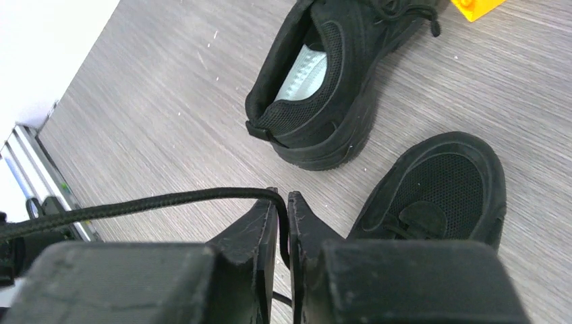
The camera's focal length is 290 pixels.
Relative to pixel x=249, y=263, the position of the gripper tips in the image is higher.
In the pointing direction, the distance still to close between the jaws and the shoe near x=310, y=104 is 8.6 centimeters.
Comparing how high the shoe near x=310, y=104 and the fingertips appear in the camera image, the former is higher.
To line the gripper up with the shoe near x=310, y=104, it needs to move 1.9 centimeters to the right.
